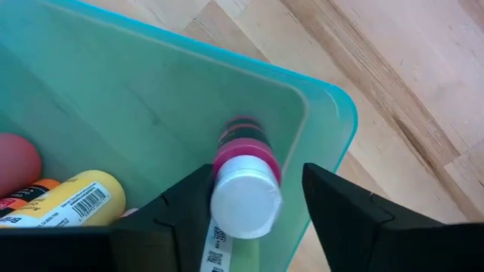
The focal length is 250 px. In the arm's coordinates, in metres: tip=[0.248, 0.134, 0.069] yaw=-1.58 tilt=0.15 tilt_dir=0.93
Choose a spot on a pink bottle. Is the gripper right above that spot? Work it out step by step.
Pink bottle: at (243, 188)
Going straight down, the gripper lands at: (264, 175)
Gap right in the image ≈ -0.007 m
Gap up in the image ≈ 0.003 m
Image right, in the arm's axes = (cos(yaw), sin(yaw)) = (cos(-1.58), sin(-1.58)) = (-0.009, -1.000)
Image up, in the arm's axes = (-sin(yaw), cos(yaw)) = (1.000, -0.009)
Move = gap right × image right + gap up × image up = -0.007 × (-0.009, -1.000) + 0.003 × (1.000, -0.009) = (0.003, 0.007) m
New position = tip + move = (0.248, 0.134) + (0.003, 0.007) = (0.251, 0.141) m
Distance to move = √(0.003² + 0.007²) = 0.008 m
Lined up (within 0.02 m)? 0.008 < 0.02, so yes
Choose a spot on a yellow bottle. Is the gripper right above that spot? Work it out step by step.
Yellow bottle: at (72, 200)
Going straight down, the gripper lands at: (264, 175)
Gap right in the image ≈ -0.124 m
Gap up in the image ≈ -0.038 m
Image right, in the arm's axes = (cos(yaw), sin(yaw)) = (cos(-1.58), sin(-1.58)) = (-0.009, -1.000)
Image up, in the arm's axes = (-sin(yaw), cos(yaw)) = (1.000, -0.009)
Move = gap right × image right + gap up × image up = -0.124 × (-0.009, -1.000) + (-0.038) × (1.000, -0.009) = (-0.037, 0.124) m
New position = tip + move = (0.248, 0.134) + (-0.037, 0.124) = (0.211, 0.258) m
Distance to move = √((-0.037)² + 0.124²) = 0.129 m
Lined up (within 0.02 m)? 0.129 ≥ 0.02, so no
